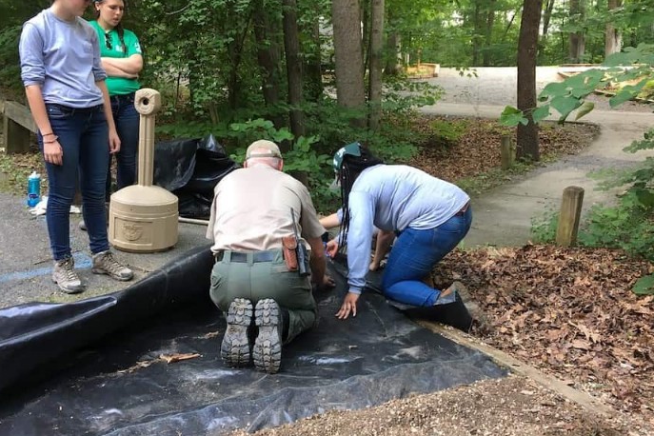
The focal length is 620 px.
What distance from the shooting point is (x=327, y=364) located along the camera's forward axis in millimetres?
3203

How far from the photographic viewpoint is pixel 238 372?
119 inches

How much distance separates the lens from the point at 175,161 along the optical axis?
517 centimetres

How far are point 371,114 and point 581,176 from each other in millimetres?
3617

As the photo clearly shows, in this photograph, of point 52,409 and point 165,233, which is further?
point 165,233

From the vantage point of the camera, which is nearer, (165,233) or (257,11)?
(165,233)

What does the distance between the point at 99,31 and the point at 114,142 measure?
784 mm

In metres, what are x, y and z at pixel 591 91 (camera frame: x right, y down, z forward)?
(1.56, -0.74, 3.66)

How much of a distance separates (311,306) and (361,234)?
553 millimetres

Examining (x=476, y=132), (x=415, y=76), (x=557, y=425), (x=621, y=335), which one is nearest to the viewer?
(x=557, y=425)

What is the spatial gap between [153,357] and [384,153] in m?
5.39

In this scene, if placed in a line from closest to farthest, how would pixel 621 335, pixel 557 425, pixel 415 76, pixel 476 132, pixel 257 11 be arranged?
pixel 557 425
pixel 621 335
pixel 257 11
pixel 476 132
pixel 415 76

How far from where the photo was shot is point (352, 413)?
2.67m

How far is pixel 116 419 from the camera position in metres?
2.64

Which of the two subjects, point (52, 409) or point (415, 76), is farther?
point (415, 76)

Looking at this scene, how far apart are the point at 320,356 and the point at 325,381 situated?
32 cm

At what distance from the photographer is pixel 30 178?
5.35 metres

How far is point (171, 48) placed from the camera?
650cm

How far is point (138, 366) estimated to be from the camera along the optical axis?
3.06 m

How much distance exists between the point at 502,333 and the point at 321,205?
371 centimetres

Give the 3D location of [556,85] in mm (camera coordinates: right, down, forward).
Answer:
(1382, -800, 3737)

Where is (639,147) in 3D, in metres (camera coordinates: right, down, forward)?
(2.51, -0.57, 4.98)

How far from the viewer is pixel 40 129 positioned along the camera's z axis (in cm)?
328
